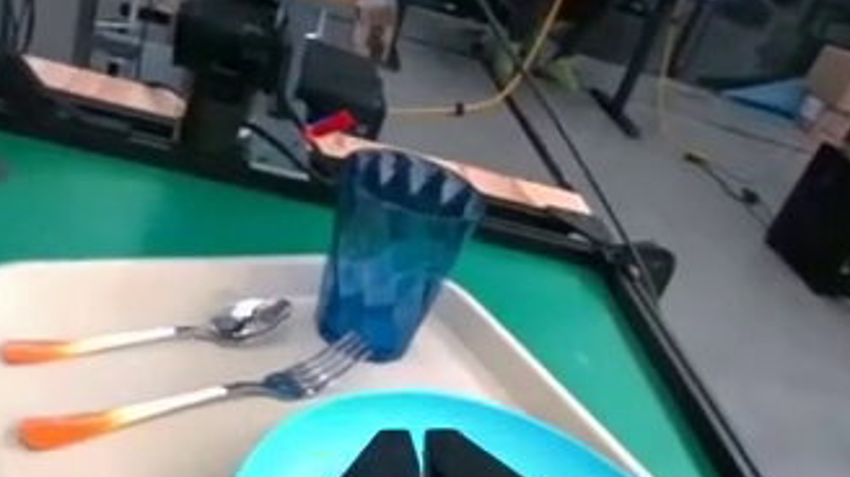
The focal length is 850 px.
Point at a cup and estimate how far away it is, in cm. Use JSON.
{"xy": [379, 255], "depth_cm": 50.7}
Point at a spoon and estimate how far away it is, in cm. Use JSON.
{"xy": [252, 314], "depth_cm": 52.9}
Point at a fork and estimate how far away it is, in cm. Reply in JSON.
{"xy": [304, 377], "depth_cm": 50.8}
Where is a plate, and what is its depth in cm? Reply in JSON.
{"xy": [288, 475], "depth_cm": 41.2}
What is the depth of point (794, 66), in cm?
527.0
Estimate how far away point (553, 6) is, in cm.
428.6
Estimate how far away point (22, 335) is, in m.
0.470
